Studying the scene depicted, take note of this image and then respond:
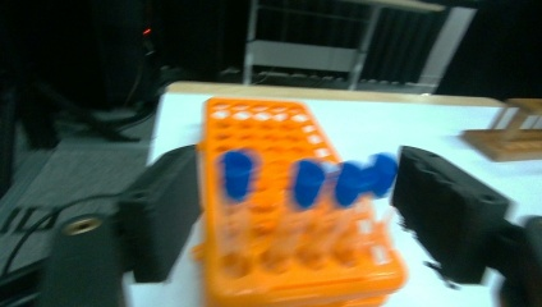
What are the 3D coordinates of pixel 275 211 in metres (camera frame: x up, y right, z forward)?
(-0.041, 0.003, 0.199)

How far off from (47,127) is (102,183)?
37.4cm

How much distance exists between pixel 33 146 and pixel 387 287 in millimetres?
1492

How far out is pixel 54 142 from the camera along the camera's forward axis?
1.22 m

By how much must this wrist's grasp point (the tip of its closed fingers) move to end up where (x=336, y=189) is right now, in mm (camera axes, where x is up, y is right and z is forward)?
(-9, 21, 14)

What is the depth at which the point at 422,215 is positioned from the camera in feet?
0.27

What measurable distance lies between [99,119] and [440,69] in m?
2.85

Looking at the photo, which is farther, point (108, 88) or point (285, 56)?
point (285, 56)

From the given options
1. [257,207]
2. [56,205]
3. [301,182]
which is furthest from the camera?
[56,205]

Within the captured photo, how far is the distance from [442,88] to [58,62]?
6.182 ft

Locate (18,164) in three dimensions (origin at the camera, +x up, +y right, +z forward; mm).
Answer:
(-40, -1018, 1110)

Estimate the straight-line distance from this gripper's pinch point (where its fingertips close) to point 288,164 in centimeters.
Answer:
13.3

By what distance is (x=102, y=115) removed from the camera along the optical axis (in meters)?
1.35

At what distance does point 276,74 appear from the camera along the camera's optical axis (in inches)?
90.23

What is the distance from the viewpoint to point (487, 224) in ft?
0.21

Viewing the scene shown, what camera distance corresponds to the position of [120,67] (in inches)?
50.68

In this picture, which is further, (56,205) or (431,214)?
(56,205)

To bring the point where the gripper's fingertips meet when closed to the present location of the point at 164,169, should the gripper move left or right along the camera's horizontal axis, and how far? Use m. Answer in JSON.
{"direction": "left", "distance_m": 0.041}

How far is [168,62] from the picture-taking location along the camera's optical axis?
1966mm

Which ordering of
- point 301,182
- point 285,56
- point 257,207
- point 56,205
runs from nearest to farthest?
1. point 301,182
2. point 257,207
3. point 56,205
4. point 285,56

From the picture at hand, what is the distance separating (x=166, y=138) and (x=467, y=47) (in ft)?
5.32

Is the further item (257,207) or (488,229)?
(257,207)

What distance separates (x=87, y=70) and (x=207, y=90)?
98.8cm

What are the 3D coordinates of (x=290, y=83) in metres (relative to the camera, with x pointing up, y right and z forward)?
(0.558, 0.155, 2.199)

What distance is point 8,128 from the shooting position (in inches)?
39.87

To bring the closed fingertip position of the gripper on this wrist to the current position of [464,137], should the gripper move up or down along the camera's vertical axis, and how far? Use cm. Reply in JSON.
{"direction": "up", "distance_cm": 3.5}

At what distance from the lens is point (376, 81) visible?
253.5cm
